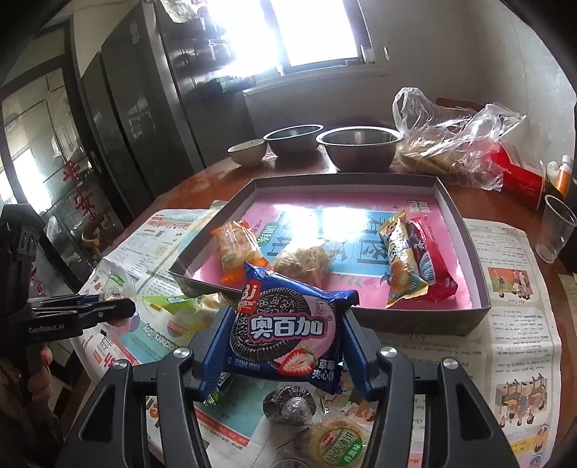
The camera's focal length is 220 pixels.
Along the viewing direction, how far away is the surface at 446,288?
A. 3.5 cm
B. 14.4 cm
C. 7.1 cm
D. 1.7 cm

B

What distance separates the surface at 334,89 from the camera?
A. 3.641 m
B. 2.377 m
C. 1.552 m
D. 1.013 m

D

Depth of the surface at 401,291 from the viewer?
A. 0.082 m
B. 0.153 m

B

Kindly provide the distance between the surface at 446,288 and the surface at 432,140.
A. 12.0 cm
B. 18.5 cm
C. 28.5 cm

C

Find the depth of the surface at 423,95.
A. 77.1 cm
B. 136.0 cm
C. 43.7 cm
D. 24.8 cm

D

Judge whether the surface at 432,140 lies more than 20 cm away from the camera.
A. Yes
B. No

A

